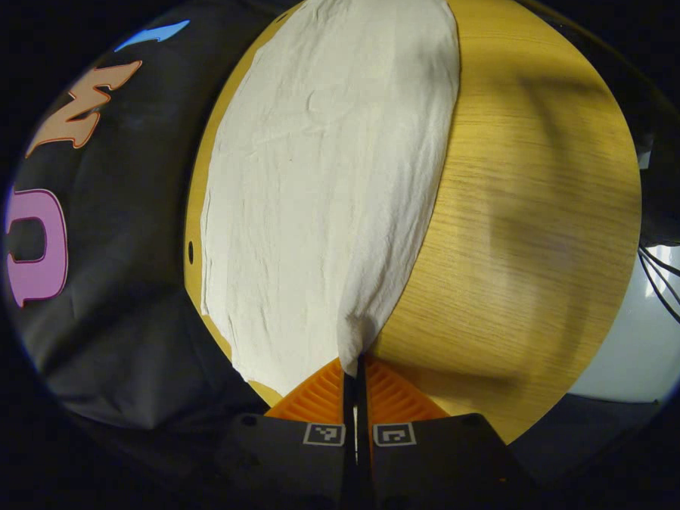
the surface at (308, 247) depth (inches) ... 6.0
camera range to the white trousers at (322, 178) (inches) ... 5.6
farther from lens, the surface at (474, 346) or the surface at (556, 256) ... surface at (474, 346)
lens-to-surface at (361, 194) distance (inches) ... 4.7
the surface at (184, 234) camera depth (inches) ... 21.4
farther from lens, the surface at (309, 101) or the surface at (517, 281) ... surface at (309, 101)
